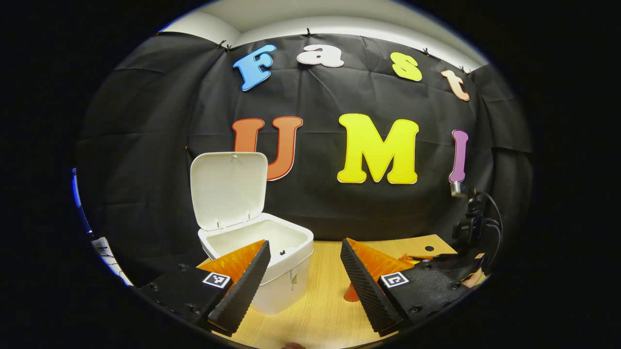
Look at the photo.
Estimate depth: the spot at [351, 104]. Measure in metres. About 0.533 metres.
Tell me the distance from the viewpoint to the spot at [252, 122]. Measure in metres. About 0.579 metres.
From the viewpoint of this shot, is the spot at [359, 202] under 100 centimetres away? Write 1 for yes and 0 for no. 1
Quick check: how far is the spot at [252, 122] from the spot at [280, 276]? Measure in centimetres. About 61.2 centimetres.
